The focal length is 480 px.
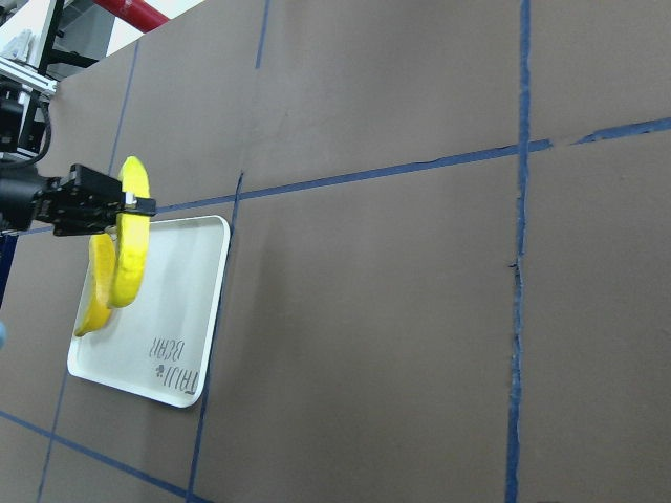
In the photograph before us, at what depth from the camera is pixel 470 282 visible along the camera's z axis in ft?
1.490

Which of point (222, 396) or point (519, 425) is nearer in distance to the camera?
point (519, 425)

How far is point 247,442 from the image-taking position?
0.574 metres

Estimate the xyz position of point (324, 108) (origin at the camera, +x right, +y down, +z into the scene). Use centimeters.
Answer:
(-1.6, -18.4, 63.0)

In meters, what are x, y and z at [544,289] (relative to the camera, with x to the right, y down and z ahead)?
(0.177, 0.034, 0.412)

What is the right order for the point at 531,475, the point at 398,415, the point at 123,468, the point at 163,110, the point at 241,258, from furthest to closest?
the point at 163,110, the point at 123,468, the point at 241,258, the point at 398,415, the point at 531,475

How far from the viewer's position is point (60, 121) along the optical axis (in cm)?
119.4

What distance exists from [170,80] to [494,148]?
669 mm

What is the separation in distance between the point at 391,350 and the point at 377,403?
5.4cm

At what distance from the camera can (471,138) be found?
48.8 cm

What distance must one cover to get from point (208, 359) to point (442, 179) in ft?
1.275

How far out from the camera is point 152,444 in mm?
679

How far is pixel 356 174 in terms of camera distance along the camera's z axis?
0.570 metres

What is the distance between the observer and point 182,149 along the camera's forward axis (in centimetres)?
81.7

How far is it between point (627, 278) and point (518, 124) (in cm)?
17.4

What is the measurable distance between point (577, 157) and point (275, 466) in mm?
443

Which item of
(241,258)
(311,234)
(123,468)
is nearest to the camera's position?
(311,234)

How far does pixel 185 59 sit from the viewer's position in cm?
88.4

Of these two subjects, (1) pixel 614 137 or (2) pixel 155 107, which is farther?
(2) pixel 155 107

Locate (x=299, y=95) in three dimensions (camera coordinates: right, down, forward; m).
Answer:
(-0.051, -0.212, 0.666)

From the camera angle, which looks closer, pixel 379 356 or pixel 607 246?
pixel 607 246

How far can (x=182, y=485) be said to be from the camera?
0.623 m

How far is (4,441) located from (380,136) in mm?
969
